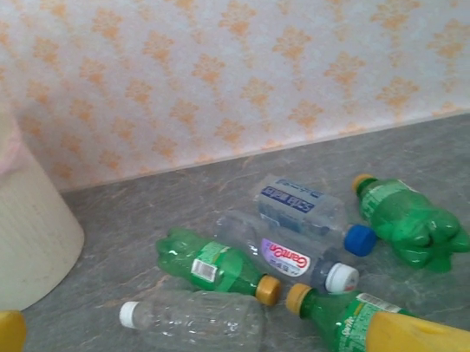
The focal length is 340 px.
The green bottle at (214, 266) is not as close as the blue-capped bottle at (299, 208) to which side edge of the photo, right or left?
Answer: Right
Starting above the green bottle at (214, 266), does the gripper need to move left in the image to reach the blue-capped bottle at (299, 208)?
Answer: No
